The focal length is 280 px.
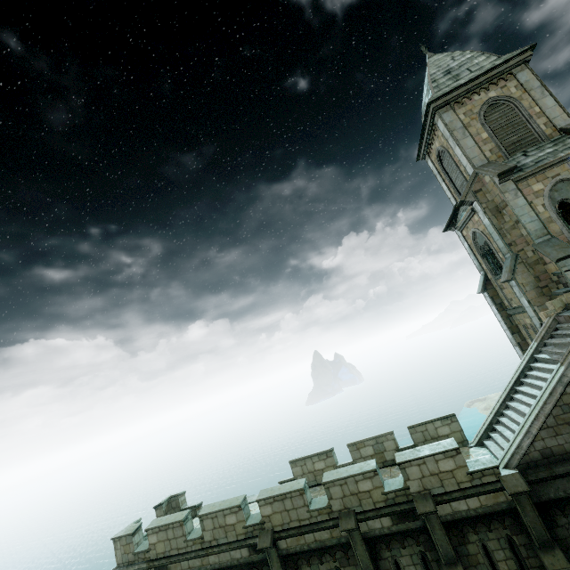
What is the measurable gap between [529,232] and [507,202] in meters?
1.77

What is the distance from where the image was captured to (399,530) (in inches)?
399

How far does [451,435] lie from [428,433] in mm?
952

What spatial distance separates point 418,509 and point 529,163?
16.4m

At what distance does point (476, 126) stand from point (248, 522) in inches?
903

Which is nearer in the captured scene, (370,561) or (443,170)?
(370,561)

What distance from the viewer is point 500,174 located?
1395cm

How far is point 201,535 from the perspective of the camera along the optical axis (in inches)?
488

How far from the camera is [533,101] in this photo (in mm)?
15391

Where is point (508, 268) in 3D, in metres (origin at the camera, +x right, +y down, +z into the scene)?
(11.39, -0.84, 14.55)

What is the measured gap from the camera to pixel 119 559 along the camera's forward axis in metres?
13.5

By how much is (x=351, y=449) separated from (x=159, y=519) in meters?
9.75

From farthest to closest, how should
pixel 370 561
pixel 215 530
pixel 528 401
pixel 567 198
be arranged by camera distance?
pixel 567 198, pixel 215 530, pixel 528 401, pixel 370 561

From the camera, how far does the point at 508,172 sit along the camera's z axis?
45.9 ft

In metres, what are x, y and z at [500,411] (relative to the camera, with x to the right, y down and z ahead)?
(9.31, 5.45, 12.34)

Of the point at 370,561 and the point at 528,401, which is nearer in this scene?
the point at 370,561

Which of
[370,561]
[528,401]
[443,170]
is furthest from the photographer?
[443,170]

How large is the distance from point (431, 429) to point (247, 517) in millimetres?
9060

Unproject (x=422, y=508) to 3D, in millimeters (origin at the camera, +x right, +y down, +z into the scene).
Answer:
(4689, 7632, 9711)

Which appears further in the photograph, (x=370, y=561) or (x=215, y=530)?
(x=215, y=530)

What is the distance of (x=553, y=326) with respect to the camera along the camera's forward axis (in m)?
12.2

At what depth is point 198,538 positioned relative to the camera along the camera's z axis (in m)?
12.4

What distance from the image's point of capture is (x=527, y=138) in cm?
1523
